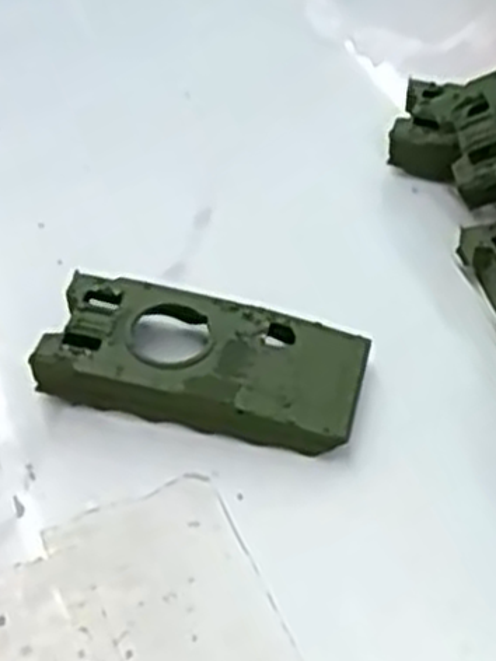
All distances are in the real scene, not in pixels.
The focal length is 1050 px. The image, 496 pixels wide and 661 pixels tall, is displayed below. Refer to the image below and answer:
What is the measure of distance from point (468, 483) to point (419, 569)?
0.035 m

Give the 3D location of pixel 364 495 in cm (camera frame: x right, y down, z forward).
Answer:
(3.6, 5.1, 32.8)

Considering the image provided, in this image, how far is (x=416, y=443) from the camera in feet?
1.113

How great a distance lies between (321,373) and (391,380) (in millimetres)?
27

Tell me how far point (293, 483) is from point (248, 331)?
0.055 metres

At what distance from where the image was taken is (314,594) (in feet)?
1.004

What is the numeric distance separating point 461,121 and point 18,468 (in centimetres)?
20.9

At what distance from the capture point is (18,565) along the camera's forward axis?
1.024 ft

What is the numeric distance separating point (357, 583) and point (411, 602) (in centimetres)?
1.6

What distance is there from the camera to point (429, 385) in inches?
13.98

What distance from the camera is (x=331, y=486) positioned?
0.330 metres

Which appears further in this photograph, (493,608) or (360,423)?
(360,423)

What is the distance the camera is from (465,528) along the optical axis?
32.0 cm

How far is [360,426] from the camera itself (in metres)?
0.341

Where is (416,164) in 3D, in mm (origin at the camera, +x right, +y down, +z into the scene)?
(69, -68, 430)

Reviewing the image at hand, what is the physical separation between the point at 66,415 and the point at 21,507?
0.127ft

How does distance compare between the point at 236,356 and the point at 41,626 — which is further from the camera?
the point at 236,356

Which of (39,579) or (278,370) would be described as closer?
(39,579)

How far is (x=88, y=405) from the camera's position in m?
0.349

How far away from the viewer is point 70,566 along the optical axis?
0.311 metres

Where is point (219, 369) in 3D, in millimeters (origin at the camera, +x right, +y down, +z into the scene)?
(-9, 13, 341)
